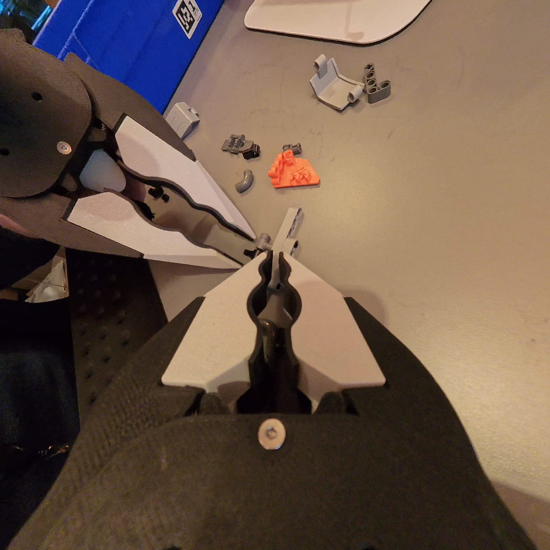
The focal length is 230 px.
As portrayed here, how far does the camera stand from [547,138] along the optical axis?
11.9cm

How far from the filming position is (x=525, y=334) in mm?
103

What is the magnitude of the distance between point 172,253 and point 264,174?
0.108 meters

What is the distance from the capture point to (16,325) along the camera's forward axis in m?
0.234

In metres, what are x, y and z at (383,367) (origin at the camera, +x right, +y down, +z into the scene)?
(0.032, 0.027, 0.068)

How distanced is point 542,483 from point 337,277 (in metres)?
0.117

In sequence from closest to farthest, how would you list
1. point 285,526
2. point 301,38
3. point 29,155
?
point 285,526 → point 29,155 → point 301,38

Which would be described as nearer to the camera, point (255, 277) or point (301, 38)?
point (255, 277)

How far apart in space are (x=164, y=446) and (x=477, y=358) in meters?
0.132

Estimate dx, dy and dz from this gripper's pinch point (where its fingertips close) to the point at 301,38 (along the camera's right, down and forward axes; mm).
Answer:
(26, -223, 80)

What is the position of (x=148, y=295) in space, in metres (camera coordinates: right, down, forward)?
(-0.115, 0.018, 0.211)

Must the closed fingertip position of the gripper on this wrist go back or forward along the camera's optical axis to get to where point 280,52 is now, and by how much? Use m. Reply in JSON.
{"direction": "forward", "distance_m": 0.089}

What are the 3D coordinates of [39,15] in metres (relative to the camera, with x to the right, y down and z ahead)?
(-3.297, -3.622, 3.226)

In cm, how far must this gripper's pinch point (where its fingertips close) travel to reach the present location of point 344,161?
8.7

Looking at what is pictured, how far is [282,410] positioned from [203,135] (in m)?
0.281

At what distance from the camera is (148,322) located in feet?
0.633

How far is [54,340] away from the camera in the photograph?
0.243 m

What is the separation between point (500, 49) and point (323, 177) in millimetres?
126

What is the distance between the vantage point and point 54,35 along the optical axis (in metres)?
0.343

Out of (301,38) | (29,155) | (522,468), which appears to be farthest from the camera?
(301,38)

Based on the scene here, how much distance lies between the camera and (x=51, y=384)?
8.44 inches

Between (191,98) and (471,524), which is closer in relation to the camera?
(471,524)

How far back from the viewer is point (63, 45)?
35.2cm

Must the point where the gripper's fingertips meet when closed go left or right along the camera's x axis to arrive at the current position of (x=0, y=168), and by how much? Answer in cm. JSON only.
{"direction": "left", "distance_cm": 13.2}

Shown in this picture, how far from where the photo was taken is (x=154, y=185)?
0.493 ft
